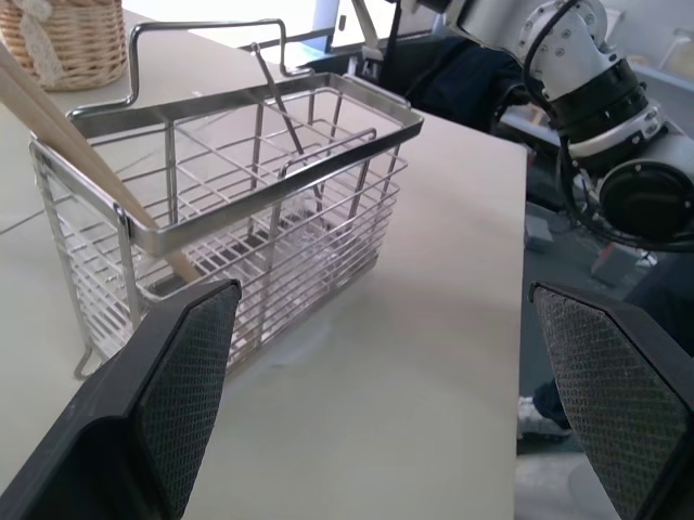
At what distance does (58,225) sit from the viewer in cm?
18.2

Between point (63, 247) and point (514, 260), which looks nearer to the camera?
point (63, 247)

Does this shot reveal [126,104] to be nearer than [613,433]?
No

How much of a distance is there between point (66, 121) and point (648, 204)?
0.35 meters

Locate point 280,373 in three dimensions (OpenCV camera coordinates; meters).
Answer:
(-0.043, 0.072, 0.276)

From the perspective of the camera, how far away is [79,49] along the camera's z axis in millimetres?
472

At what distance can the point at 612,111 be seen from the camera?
30.0cm

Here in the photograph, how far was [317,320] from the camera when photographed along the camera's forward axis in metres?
0.32

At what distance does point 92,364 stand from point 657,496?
0.880 feet

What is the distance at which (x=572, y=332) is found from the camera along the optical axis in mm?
85

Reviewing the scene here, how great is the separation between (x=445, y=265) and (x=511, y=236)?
11.3 cm

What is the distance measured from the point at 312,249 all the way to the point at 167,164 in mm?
98

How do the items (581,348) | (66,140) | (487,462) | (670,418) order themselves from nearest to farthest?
(670,418) < (581,348) < (66,140) < (487,462)

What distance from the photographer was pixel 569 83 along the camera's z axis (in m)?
0.30

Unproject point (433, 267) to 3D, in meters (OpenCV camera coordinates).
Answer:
(0.078, 0.005, 0.391)

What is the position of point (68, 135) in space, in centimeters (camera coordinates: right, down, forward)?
(-11.2, -5.1, 17.0)

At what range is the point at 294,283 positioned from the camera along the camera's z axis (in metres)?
0.28

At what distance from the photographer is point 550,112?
12.83 inches

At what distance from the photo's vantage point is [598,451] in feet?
0.25

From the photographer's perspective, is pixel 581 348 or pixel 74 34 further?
pixel 74 34

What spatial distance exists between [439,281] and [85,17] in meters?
0.47

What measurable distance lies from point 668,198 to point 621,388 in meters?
0.28

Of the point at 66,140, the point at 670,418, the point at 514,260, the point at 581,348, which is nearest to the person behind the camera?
the point at 670,418
